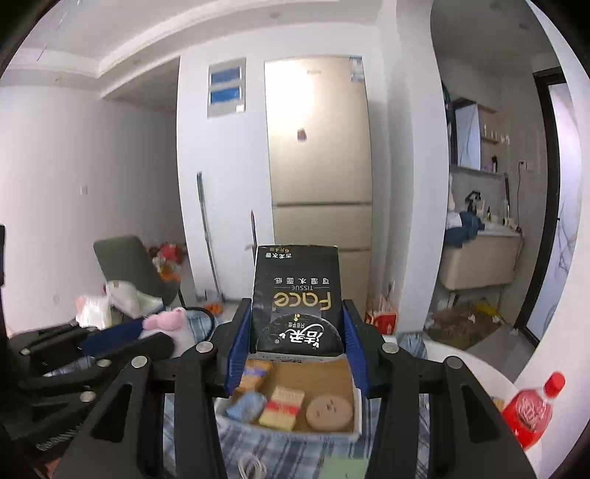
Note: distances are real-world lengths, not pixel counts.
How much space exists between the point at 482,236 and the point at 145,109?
13.359 ft

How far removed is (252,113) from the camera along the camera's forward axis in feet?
4.805

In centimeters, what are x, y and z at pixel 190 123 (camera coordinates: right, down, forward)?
(-85.8, -101.6, 153.2)

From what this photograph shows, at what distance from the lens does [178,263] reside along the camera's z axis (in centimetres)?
288.5

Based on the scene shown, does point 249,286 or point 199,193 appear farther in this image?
point 249,286

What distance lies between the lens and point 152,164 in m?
2.730

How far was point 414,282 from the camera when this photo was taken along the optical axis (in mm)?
1279

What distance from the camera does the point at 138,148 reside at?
2.401 metres

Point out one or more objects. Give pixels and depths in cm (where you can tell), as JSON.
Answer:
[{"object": "cardboard box", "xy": [346, 372]}, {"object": "round tan disc", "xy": [329, 407], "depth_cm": 32.0}, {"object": "green sheet", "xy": [346, 468]}, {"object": "red soda bottle", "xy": [531, 409]}, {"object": "black tissue pack", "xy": [297, 294], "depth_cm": 11.0}, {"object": "plush toy", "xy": [166, 320], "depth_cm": 11.9}]

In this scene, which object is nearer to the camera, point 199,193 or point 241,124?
point 241,124

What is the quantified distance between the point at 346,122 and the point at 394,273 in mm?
1047

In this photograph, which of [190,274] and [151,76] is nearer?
[151,76]

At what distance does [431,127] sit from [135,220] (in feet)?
10.978

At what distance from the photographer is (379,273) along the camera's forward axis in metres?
1.761

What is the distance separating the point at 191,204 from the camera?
5.743 ft

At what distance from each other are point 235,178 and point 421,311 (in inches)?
65.66

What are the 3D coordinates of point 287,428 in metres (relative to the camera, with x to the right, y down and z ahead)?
(-0.010, 0.290, 0.273)

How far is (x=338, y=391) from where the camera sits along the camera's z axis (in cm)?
36.8
